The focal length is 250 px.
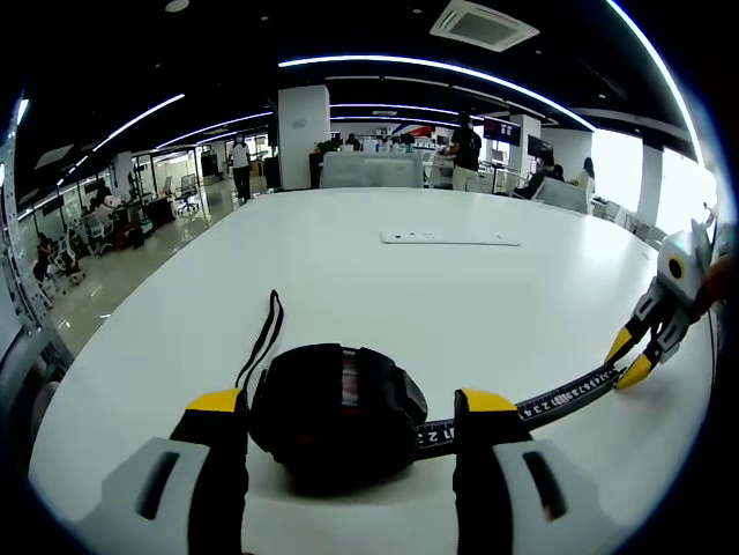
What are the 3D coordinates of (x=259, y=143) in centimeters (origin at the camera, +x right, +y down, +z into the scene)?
(-254.0, -338.0, 496.4)

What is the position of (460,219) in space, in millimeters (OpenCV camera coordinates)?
(250, -157, 572)

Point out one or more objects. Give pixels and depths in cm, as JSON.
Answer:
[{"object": "case", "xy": [341, 412], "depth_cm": 8.2}]

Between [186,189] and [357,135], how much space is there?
4.298 metres

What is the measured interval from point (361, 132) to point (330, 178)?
5458mm

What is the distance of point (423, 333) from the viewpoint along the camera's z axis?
9.04 inches

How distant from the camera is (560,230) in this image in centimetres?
57.2

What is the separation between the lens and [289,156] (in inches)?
180.99

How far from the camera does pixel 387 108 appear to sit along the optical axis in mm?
4988

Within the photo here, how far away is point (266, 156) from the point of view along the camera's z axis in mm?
4945

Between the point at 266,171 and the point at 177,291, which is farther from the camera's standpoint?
the point at 266,171

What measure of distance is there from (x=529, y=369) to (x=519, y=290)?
0.479 ft

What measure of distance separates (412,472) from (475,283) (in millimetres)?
254

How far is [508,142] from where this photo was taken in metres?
2.652

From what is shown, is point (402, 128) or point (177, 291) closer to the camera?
point (177, 291)

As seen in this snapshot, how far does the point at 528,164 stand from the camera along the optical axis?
362.2 cm

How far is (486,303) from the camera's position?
10.52 inches

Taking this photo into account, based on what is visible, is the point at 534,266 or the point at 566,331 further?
the point at 534,266
